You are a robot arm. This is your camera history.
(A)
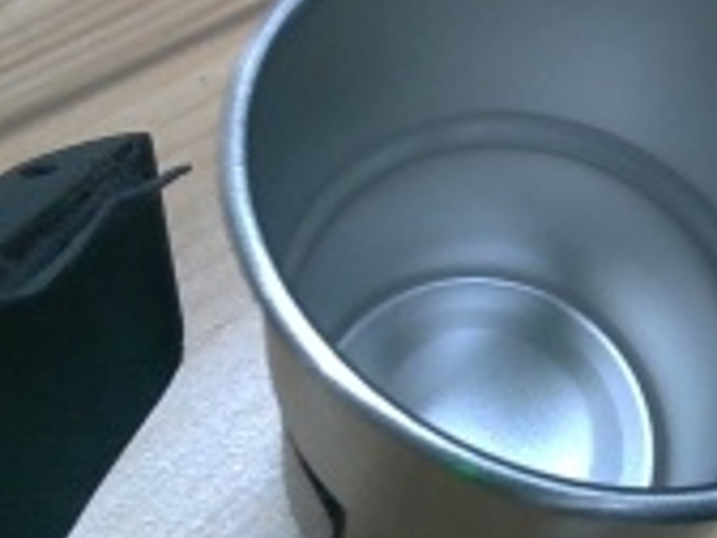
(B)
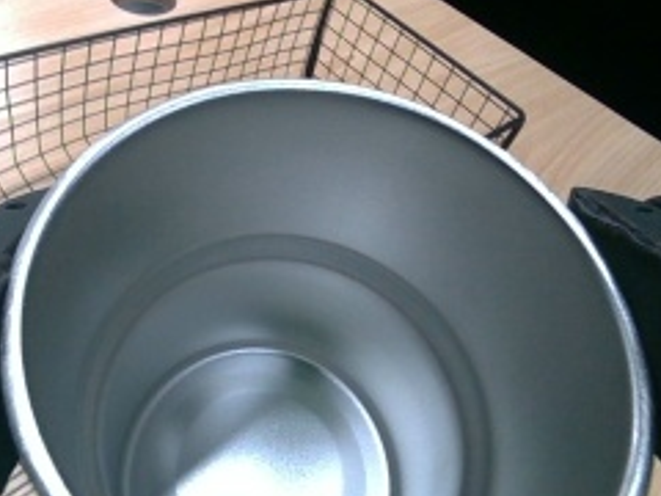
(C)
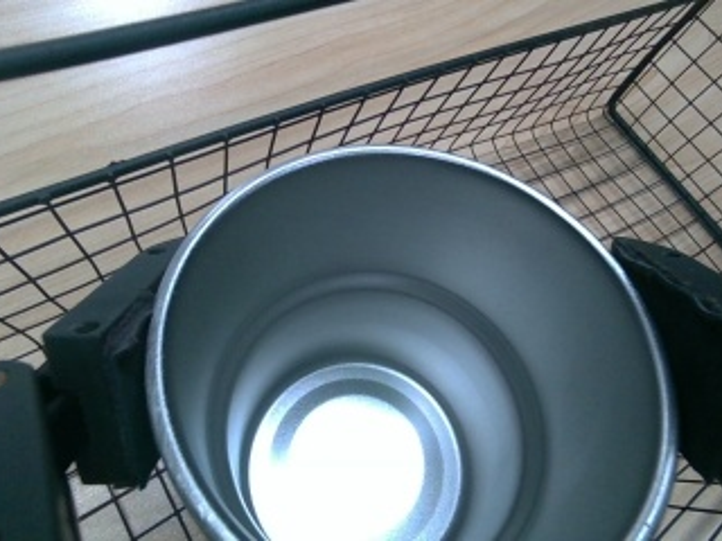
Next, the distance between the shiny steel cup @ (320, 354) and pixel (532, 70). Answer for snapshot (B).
about 462 mm
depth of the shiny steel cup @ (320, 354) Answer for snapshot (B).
about 114 mm
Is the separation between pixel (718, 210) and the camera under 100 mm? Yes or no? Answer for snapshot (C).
no
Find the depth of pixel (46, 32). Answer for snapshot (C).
about 218 mm
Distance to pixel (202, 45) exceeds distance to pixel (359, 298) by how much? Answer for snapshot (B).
about 304 mm
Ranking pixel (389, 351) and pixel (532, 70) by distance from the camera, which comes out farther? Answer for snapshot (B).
pixel (532, 70)
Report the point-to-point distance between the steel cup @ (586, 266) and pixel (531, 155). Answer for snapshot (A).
about 26 mm
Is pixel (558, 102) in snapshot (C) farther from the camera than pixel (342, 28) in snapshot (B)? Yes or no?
no
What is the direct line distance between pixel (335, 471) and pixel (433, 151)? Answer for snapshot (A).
about 59 mm
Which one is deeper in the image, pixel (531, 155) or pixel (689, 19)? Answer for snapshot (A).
pixel (531, 155)
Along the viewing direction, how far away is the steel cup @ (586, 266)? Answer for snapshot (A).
about 164 mm
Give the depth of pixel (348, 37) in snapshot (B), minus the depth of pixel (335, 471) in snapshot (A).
358 mm
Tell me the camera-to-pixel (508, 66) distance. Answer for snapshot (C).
about 263 mm
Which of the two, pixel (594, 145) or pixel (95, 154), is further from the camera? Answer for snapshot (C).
pixel (594, 145)
